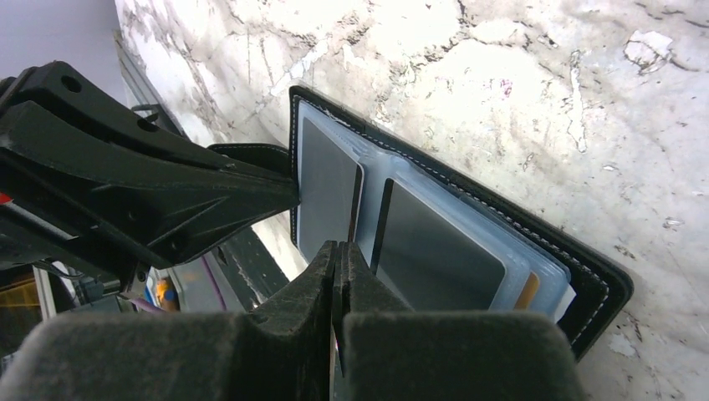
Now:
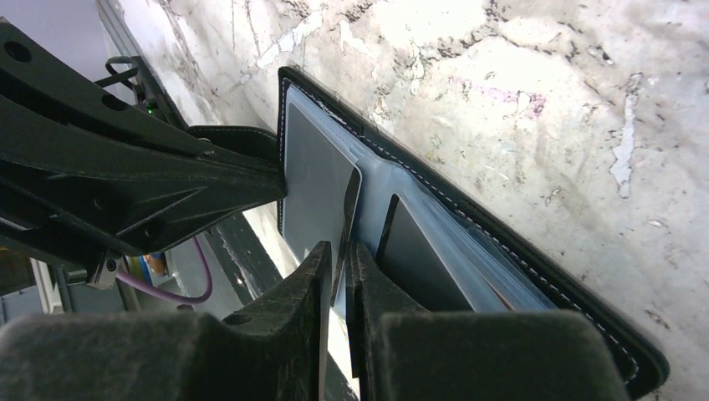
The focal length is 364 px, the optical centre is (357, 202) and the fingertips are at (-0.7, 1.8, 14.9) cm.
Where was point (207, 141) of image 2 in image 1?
[227, 157]
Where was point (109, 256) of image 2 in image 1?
[140, 268]
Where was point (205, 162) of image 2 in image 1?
[226, 173]
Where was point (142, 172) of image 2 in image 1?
[173, 182]
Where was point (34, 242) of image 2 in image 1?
[77, 252]
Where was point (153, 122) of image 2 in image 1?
[182, 144]
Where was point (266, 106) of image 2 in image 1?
[279, 129]
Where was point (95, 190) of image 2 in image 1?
[130, 203]
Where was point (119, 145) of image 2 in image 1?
[153, 160]
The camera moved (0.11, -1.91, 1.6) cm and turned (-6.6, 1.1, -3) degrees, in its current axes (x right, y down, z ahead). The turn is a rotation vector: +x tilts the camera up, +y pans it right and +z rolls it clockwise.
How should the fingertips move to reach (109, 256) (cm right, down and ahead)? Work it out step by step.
Match in image 1: (140, 268)
Lens distortion: small
With the camera's turn undone = (140, 268) rotated by (6.6, -1.1, 3) degrees = (131, 214)
Parallax in y = 214 - 256 = -42 px
Pixels from centre = 214 - 202 = 12 px
Depth = (focal length * move down - pixels from centre * move ahead) / parallax = (364 * (-1.91) - 12 * 1.6) / (-42) = (-695.24 - 19.2) / (-42) = -714.44 / (-42) = 17.0 cm
Right of the camera = (x - centre x) * depth / focal length = (109 - 357) * 17.0 / 364 = -11.6 cm
Down from the camera = (y - centre y) * depth / focal length = (256 - 202) * 17.0 / 364 = 2.5 cm
From the fingertips = (right, down, depth) - fingertips = (-11.6, 2.5, 17.0) - (-0.7, 1.8, 14.9) = (-10.9, 0.7, 2.1) cm
Would the fingertips close on that exact spot? no
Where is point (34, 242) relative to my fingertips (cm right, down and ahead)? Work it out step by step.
Match in image 1: (77, 252)
Lens distortion: small
With the camera's turn undone = (77, 252) rotated by (6.6, -1.1, 3) degrees = (67, 195)
Parallax in y = 195 - 242 = -47 px
Pixels from centre = 195 - 202 = -7 px
Depth = (focal length * move down - pixels from centre * move ahead) / parallax = (364 * (-1.91) - (-7) * 1.6) / (-47) = (-695.24 - (-11.2)) / (-47) = -684.04 / (-47) = 14.6 cm
Right of the camera ≈ -13.2 cm
Down from the camera ≈ 1.6 cm
From the fingertips = (right, down, depth) - fingertips = (-13.2, 1.6, 14.6) - (-0.7, 1.8, 14.9) = (-12.5, -0.2, -0.3) cm
Would the fingertips close on that exact spot? no
